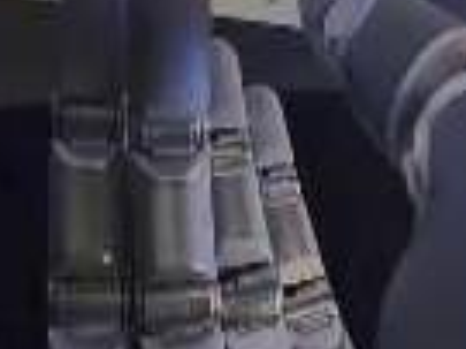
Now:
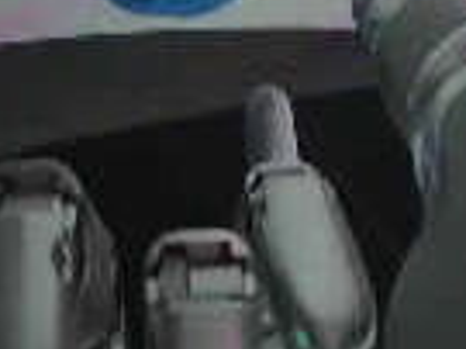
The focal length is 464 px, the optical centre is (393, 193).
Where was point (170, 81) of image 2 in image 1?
[23, 59]
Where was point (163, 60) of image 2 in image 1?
[12, 34]
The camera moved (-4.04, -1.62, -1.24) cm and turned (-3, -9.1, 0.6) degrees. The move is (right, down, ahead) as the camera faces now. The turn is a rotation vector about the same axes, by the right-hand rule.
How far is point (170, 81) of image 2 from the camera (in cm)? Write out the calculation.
Same point in image 1: (23, 59)
Lens distortion: too large to triangulate
Depth ~ 22.8 cm
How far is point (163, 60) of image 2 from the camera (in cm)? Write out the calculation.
Same point in image 1: (12, 34)
Lens distortion: too large to triangulate
Depth ~ 20.8 cm
